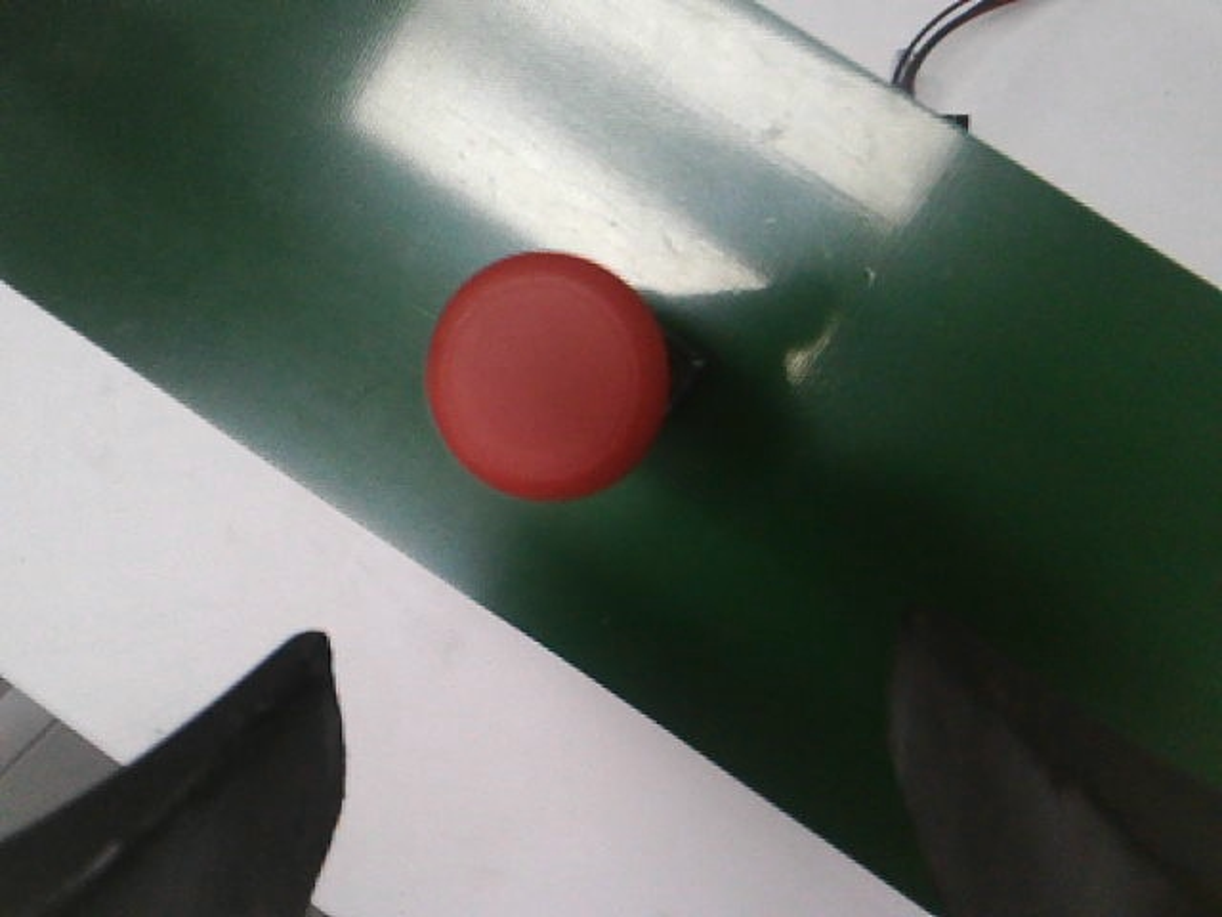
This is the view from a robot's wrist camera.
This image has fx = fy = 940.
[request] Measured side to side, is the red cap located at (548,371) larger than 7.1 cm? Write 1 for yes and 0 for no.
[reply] 0
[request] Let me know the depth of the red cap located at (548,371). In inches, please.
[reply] Around 5 in
